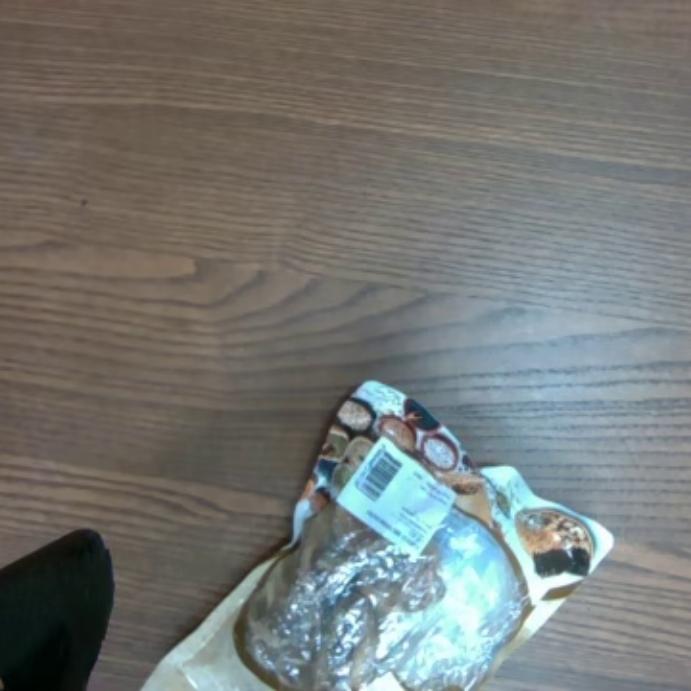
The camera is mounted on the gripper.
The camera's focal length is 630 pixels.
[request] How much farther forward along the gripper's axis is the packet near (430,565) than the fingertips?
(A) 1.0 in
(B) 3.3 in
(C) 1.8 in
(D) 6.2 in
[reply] (D) 6.2 in
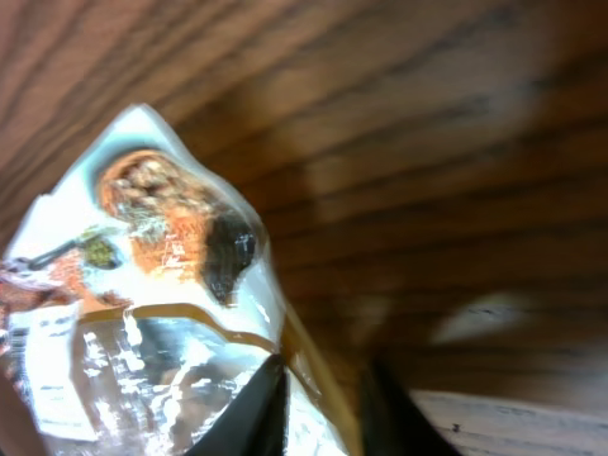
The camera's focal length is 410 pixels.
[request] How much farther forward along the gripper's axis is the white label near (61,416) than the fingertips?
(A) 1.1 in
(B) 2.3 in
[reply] (A) 1.1 in
